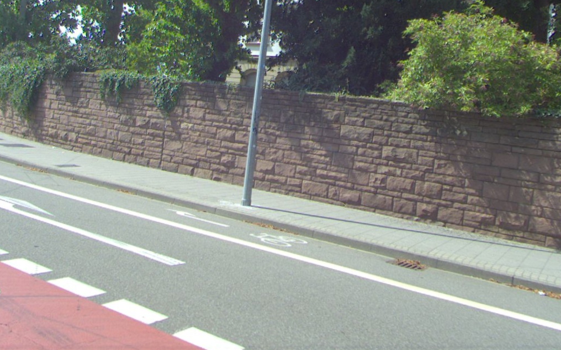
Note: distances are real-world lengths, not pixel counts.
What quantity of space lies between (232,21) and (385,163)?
7.69m

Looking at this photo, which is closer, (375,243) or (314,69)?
(375,243)

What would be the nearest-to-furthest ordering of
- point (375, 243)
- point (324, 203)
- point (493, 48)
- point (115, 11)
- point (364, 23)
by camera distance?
point (375, 243) < point (493, 48) < point (324, 203) < point (364, 23) < point (115, 11)

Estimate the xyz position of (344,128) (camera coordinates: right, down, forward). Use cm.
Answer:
(139, -100, 1196)

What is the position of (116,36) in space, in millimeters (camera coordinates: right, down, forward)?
(-9480, -7669, 30480)

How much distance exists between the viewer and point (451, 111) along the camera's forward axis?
10.9 m

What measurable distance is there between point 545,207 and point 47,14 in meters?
30.8

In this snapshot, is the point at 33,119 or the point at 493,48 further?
the point at 33,119

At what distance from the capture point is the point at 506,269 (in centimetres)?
794

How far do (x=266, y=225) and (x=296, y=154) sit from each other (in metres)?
3.55

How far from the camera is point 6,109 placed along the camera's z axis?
19.6 meters

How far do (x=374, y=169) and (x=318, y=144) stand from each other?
1.42 meters

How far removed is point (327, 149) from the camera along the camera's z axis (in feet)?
40.2

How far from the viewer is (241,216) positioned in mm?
9765

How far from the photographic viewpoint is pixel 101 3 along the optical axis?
29.8m

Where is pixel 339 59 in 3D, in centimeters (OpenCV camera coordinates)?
(161, -304, 1476)

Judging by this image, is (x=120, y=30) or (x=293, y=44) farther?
(x=120, y=30)

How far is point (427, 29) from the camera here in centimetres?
1095

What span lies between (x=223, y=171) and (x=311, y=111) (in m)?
2.82

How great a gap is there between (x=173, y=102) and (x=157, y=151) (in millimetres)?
1411

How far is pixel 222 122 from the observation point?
13.6 metres

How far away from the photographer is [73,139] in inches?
658

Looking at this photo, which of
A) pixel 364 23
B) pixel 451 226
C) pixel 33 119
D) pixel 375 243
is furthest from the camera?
pixel 33 119
